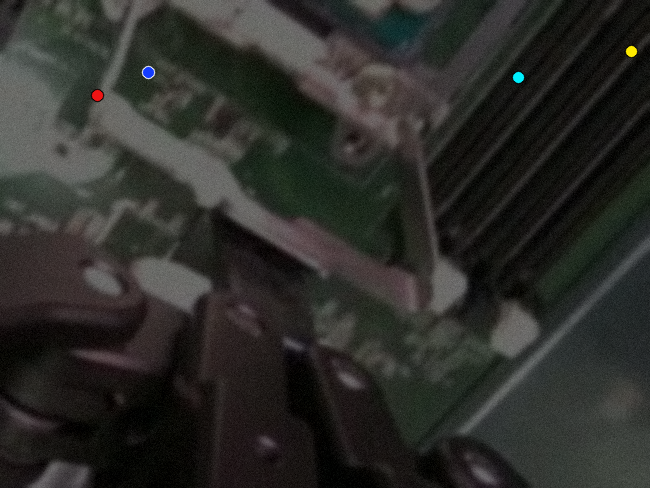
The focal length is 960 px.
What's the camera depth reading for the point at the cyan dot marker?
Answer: Maybe 20.4 centimeters.
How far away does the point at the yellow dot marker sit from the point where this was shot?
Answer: The point at the yellow dot marker sits about 20.6 centimeters away.
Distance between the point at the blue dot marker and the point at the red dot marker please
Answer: 1.1 centimeters
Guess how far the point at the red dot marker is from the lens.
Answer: About 19.3 centimeters.
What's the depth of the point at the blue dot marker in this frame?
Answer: 19.4 centimeters from the camera.
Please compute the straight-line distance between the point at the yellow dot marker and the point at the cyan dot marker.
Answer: Close to 2.3 centimeters.
